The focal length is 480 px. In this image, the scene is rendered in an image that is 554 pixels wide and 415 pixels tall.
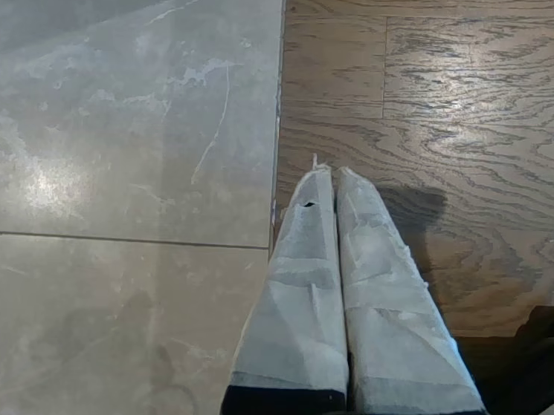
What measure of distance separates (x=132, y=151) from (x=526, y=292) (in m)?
0.53

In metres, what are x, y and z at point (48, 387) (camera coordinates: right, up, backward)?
(-0.296, -0.235, -0.625)

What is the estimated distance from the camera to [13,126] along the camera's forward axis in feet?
2.04

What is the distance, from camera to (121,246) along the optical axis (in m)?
0.61

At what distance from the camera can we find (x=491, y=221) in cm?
59.0

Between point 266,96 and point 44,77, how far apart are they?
28.8cm

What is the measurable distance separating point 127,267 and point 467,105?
0.48 m

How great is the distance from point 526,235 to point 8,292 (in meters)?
0.67

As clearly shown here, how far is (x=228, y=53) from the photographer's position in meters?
0.61

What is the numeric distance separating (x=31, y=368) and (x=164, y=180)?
302mm

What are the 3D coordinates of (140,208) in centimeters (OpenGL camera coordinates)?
(-17.1, -0.1, -61.2)

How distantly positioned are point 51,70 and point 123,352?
37.4 cm

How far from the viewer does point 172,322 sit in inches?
24.05

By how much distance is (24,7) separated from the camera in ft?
2.04

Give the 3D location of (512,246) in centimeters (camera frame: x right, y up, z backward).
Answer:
(29.7, -5.0, -58.9)

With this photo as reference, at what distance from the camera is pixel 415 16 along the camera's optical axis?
0.59m

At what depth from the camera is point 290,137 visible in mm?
604

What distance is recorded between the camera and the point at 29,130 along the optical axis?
620 millimetres
